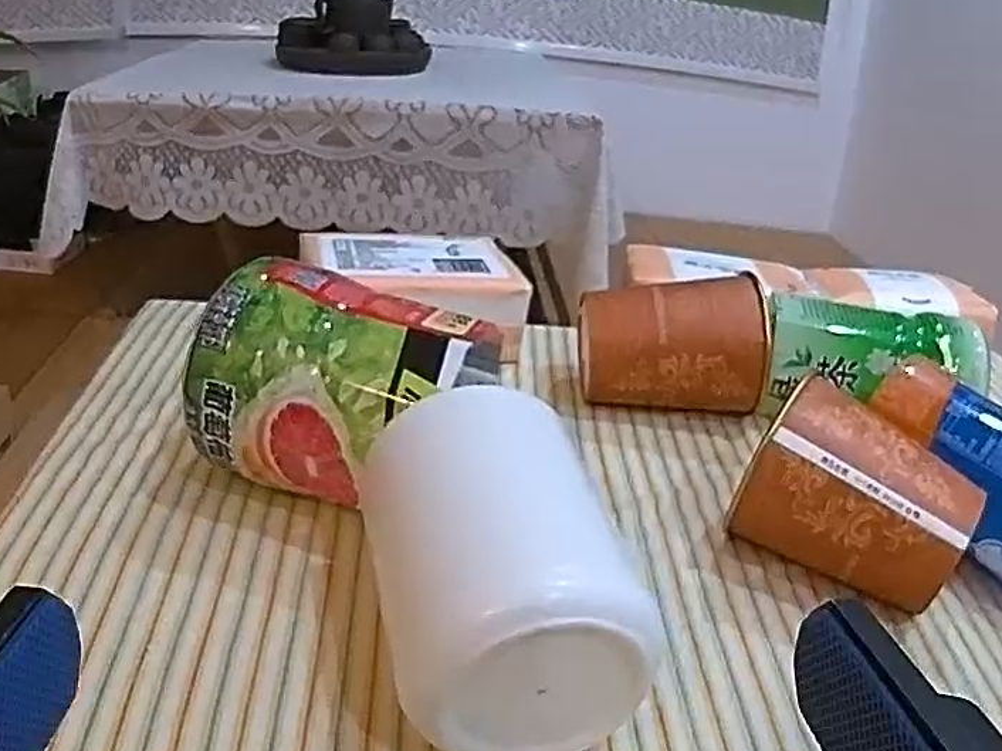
**If the green bottle at 832,340 and the white cup at 524,628 swapped places, would the green bottle at 832,340 end up closer to the camera than it is now?
1) yes
2) no**
1)

**Listing the green bottle at 832,340 and the white cup at 524,628 by position from left to right, someone accidentally reversed the order. Which ended up first, the white cup at 524,628 or the green bottle at 832,340?
1) the white cup
2) the green bottle**
2)

**Suppose scene points in front of the lens get negative z values. Which object's z is the minimum of the two, the white cup at 524,628 or the orange paper cup at 690,340?
1) the orange paper cup
2) the white cup**
1)

**If sunlight bounced off a mirror at the white cup at 524,628 and landed on the green bottle at 832,340, which way in the frame would the reflected light travel, left or right?
1) right
2) left**
1)

